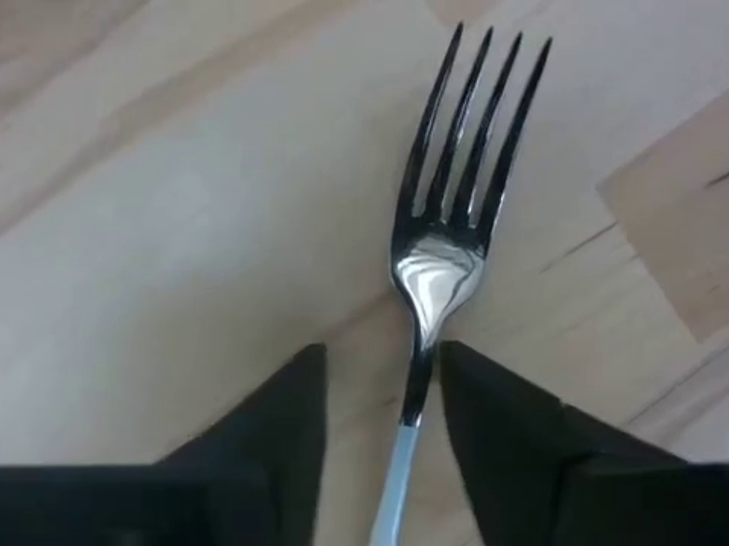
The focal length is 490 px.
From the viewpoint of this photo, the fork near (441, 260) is 11 cm away.
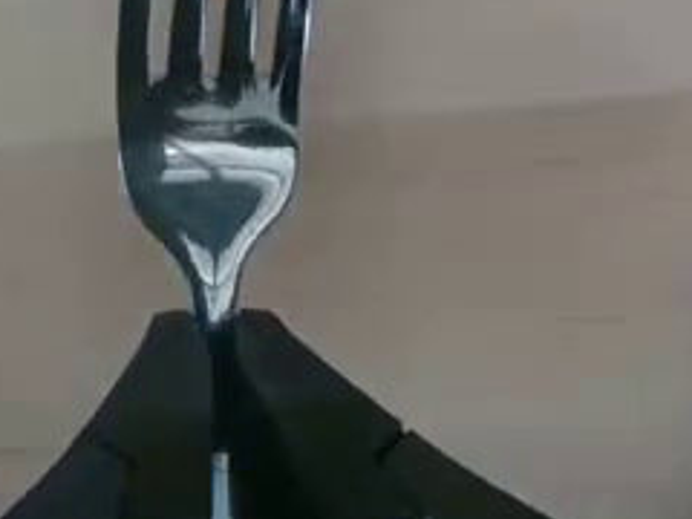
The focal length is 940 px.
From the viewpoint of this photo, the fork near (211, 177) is 11 cm away.
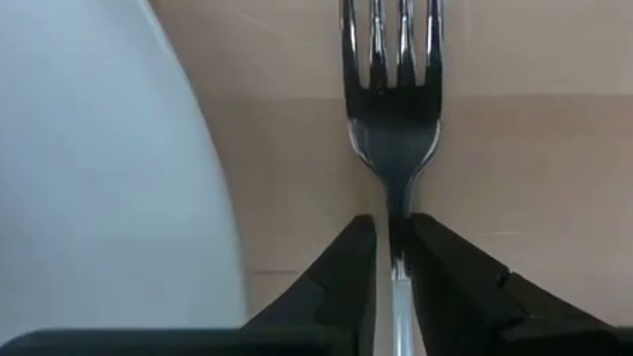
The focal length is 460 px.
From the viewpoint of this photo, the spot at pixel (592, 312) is 11 cm away.
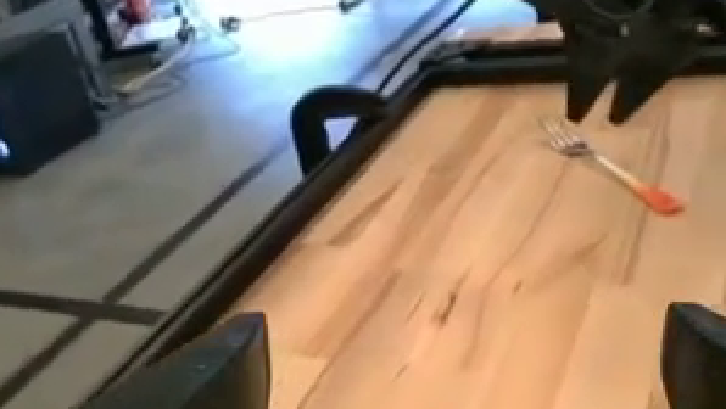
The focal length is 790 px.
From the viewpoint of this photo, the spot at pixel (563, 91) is 73 cm away.
